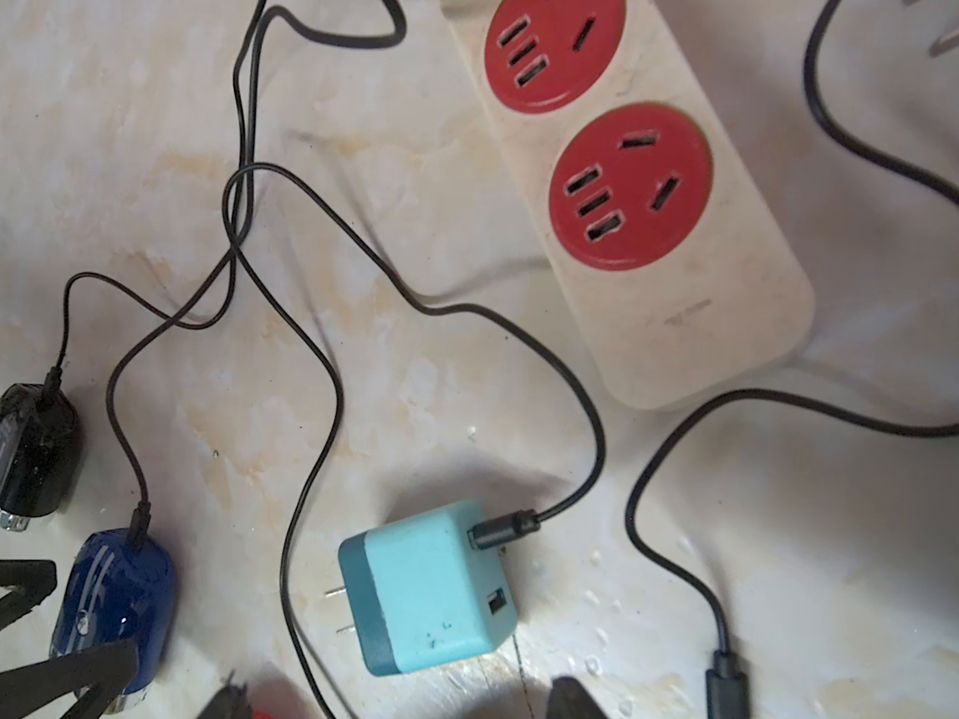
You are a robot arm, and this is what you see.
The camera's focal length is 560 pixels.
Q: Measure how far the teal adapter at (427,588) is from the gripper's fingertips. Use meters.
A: 0.072 m
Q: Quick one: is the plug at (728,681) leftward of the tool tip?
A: no
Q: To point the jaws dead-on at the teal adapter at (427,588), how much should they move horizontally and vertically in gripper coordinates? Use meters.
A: right 0.008 m, then down 0.034 m
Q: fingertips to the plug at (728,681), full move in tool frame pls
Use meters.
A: right 0.083 m, then down 0.037 m, then forward 0.036 m
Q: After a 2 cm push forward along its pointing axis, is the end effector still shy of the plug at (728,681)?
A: yes
